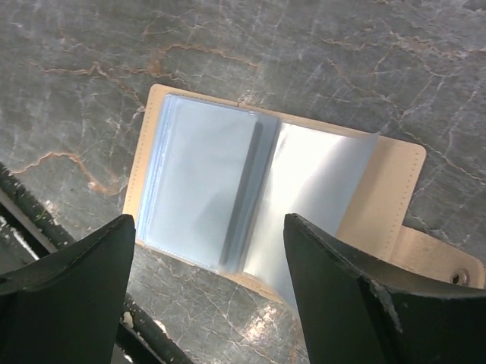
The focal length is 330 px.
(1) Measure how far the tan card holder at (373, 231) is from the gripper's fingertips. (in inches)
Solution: 3.6 inches
